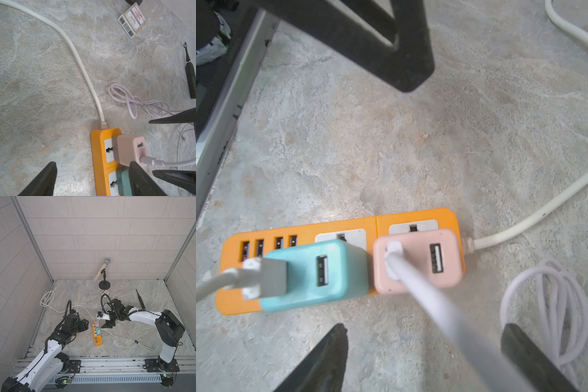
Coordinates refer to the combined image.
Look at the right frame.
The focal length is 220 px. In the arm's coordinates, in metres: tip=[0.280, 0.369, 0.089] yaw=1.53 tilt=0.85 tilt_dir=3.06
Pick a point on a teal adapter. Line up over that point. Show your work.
Teal adapter: pixel (317, 275)
Spot straight below the gripper: (419, 321)
Error right in the image ≈ -0.050 m
Error up in the image ≈ 0.022 m
Image right, in the arm's axes = (cos(yaw), sin(yaw)) = (cos(1.53), sin(1.53)) = (0.041, 0.999)
Image up, in the arm's axes = (-sin(yaw), cos(yaw)) = (-0.999, 0.041)
Move = error right × image right + error up × image up = -0.050 × (0.041, 0.999) + 0.022 × (-0.999, 0.041) = (-0.024, -0.049) m
New position = tip + move = (0.280, 0.369) + (-0.024, -0.049) = (0.256, 0.320) m
Length of the move = √((-0.024)² + (-0.049)²) = 0.055 m
Already lined up (within 0.02 m)? 0.055 ≥ 0.02, so no
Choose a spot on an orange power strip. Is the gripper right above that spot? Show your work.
Orange power strip: pixel (235, 298)
Spot straight below the gripper: (419, 321)
Error right in the image ≈ -0.118 m
Error up in the image ≈ 0.012 m
Image right, in the arm's axes = (cos(yaw), sin(yaw)) = (cos(1.53), sin(1.53)) = (0.041, 0.999)
Image up, in the arm's axes = (-sin(yaw), cos(yaw)) = (-0.999, 0.041)
Move = error right × image right + error up × image up = -0.118 × (0.041, 0.999) + 0.012 × (-0.999, 0.041) = (-0.017, -0.117) m
New position = tip + move = (0.280, 0.369) + (-0.017, -0.117) = (0.263, 0.252) m
Length of the move = √((-0.017)² + (-0.117)²) = 0.118 m
Lined up (within 0.02 m)? 0.118 ≥ 0.02, so no
